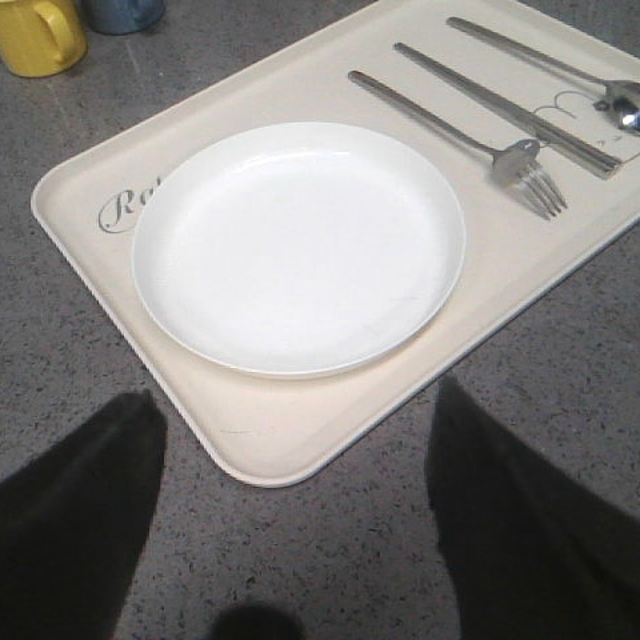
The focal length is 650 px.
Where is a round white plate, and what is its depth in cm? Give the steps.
Pixel: (299, 247)
Edges: (132, 250), (463, 250)
Apparent span = 463 - 132 = 331 px
Physical span ≈ 18.3 cm
Depth = focal length * physical span / apparent span = 650 * 18.3 / 331 = 35.9 cm
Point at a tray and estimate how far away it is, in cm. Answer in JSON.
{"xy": [272, 432], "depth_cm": 31.3}
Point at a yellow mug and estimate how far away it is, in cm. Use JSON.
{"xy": [38, 34], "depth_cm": 48.5}
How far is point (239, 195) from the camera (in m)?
0.410
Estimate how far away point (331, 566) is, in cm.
27.5
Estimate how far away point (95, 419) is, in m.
0.103
